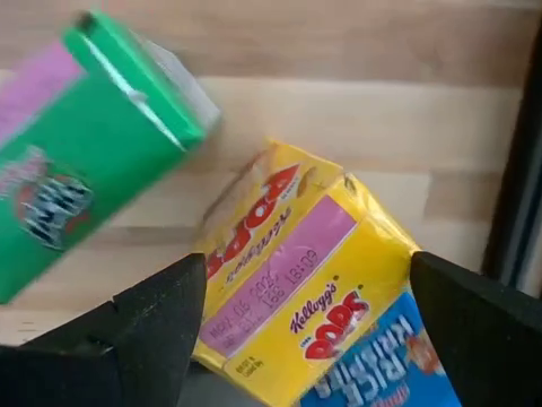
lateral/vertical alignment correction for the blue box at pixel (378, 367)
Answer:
3.5 centimetres to the right, then 6.9 centimetres down
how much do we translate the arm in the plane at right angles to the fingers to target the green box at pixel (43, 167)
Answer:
6.5 centimetres to the left, then 3.4 centimetres up
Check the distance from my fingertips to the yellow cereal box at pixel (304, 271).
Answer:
0.3 centimetres
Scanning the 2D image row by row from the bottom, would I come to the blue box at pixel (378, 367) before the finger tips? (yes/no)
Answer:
yes
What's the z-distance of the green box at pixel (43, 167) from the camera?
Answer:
8.5 centimetres
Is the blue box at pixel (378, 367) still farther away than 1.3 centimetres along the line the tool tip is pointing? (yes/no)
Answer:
yes
